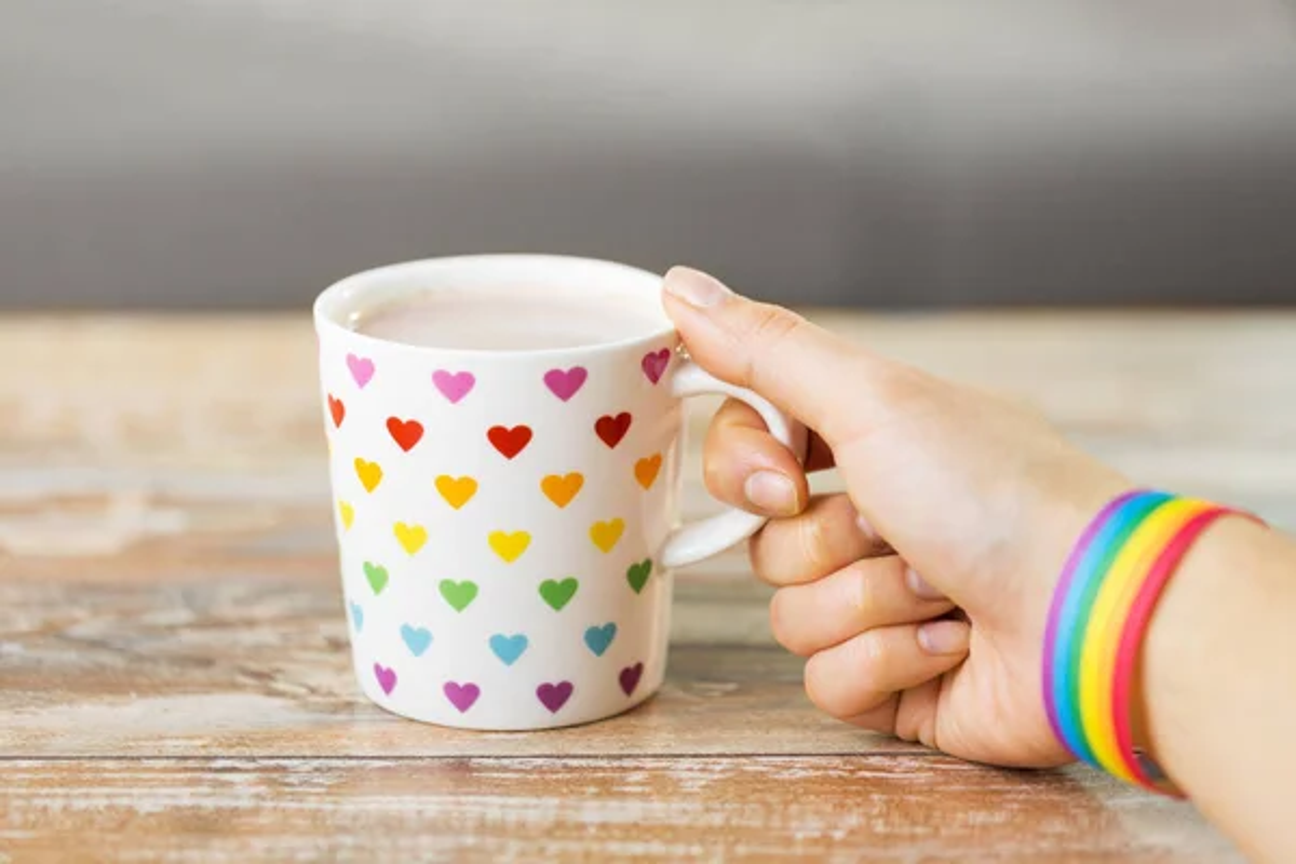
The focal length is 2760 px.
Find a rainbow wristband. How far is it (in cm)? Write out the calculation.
Location: (1113, 623)
Opposite edges: (1076, 757), (1148, 491)
Size in pixels = sqrt((1148 - 1076)^2 + (757 - 491)^2) = 276 px
Actual size: about 6.0 cm
Depth = focal length * actual size / size in pixels = 2760 * 6.0 / 276 = 60.0 cm
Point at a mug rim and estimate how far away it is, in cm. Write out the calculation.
Location: (497, 262)
Opposite edges: (316, 301), (657, 297)
Size in pixels = sqrt((657 - 316)^2 + (301 - 297)^2) = 341 px
Actual size: about 8.8 cm
Depth = focal length * actual size / size in pixels = 2760 * 8.8 / 341 = 71.2 cm
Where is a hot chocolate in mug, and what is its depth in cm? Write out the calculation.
Location: (510, 484)
Opposite edges: (493, 255), (532, 726)
Size in pixels = sqrt((532 - 493)^2 + (726 - 255)^2) = 473 px
Actual size: about 11.4 cm
Depth = focal length * actual size / size in pixels = 2760 * 11.4 / 473 = 66.5 cm
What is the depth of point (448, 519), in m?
0.658
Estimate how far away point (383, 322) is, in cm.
70.0
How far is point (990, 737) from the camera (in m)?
0.654
